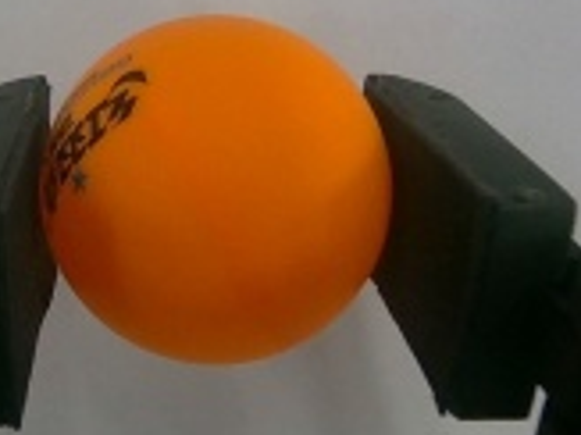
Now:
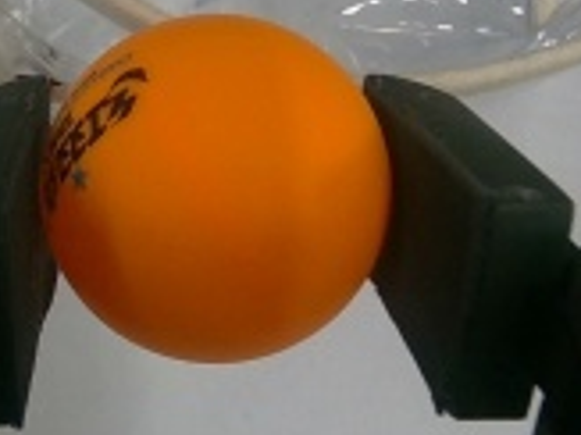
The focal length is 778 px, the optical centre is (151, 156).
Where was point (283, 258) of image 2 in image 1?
moved
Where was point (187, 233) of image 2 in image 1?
moved
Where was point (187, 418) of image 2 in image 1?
out of view
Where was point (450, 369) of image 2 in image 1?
on the gripper
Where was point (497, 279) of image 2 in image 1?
on the gripper
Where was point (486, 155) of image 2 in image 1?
on the gripper
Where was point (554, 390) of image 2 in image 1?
on the gripper
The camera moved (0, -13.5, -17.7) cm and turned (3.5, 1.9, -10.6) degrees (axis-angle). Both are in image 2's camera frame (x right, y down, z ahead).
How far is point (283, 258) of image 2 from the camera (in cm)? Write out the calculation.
In image 1: it moved, so can't triangulate
Estimated depth: about 8.3 cm
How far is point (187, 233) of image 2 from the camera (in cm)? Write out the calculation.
In image 1: it moved, so can't triangulate
Estimated depth: about 8.3 cm
